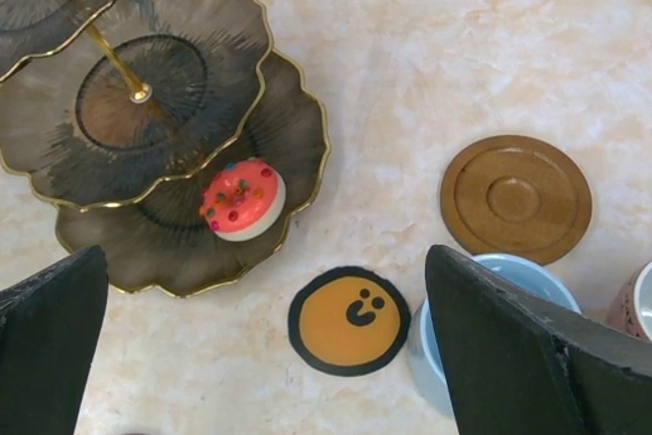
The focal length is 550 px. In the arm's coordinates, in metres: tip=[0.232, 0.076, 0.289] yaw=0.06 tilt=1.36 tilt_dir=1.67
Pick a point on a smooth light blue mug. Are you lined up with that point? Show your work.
Smooth light blue mug: at (430, 385)
Going straight down, the gripper lands at: (347, 389)
Gap right in the picture ≈ 0.057 m
Gap up in the picture ≈ -0.003 m
Picture right, in the arm's axes = (cos(yaw), sin(yaw)) = (cos(0.06), sin(0.06)) = (0.998, 0.060)
Picture up, in the arm's axes = (-sin(yaw), cos(yaw)) = (-0.060, 0.998)
Move = gap right × picture right + gap up × picture up = 0.057 × (0.998, 0.060) + (-0.003) × (-0.060, 0.998) = (0.057, 0.000) m
Goal = tip + move = (0.232, 0.076) + (0.057, 0.000) = (0.289, 0.076) m
Distance to move = √(0.057² + 0.000²) = 0.057 m
Lined up (within 0.02 m)? 0.057 ≥ 0.02, so no
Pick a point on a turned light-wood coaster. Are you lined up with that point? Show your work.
Turned light-wood coaster: at (515, 194)
Going straight down, the gripper lands at: (347, 389)
Gap right in the picture ≈ 0.140 m
Gap up in the picture ≈ 0.138 m
Picture right, in the arm's axes = (cos(yaw), sin(yaw)) = (cos(0.06), sin(0.06)) = (0.998, 0.060)
Picture up, in the arm's axes = (-sin(yaw), cos(yaw)) = (-0.060, 0.998)
Move = gap right × picture right + gap up × picture up = 0.140 × (0.998, 0.060) + 0.138 × (-0.060, 0.998) = (0.131, 0.146) m
Goal = tip + move = (0.232, 0.076) + (0.131, 0.146) = (0.363, 0.222) m
Distance to move = √(0.131² + 0.146²) = 0.196 m
Lined up (within 0.02 m)? 0.196 ≥ 0.02, so no
